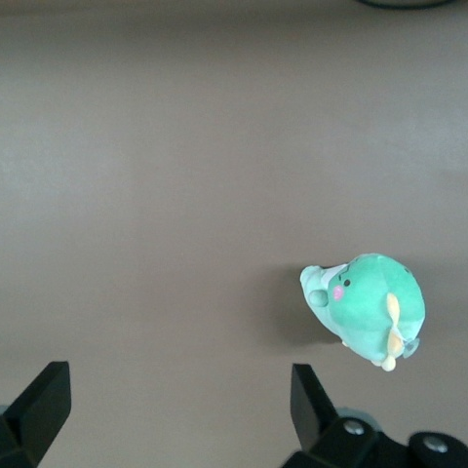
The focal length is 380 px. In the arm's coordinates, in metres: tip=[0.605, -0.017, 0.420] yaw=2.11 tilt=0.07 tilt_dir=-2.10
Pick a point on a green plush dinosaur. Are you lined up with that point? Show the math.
Green plush dinosaur: at (367, 308)
Where the gripper would land: (208, 258)
Gap right in the picture ≈ 0.178 m
Gap up in the picture ≈ -0.036 m
Picture right, in the arm's axes = (cos(yaw), sin(yaw)) = (cos(2.11), sin(2.11)) = (-0.513, 0.858)
Picture up, in the arm's axes = (-sin(yaw), cos(yaw)) = (-0.858, -0.513)
Move = gap right × picture right + gap up × picture up = 0.178 × (-0.513, 0.858) + (-0.036) × (-0.858, -0.513) = (-0.060, 0.171) m
New position = tip + move = (0.605, -0.017) + (-0.060, 0.171) = (0.545, 0.154) m
Length of the move = √((-0.060)² + 0.171²) = 0.181 m
Lined up (within 0.02 m)? 0.181 ≥ 0.02, so no
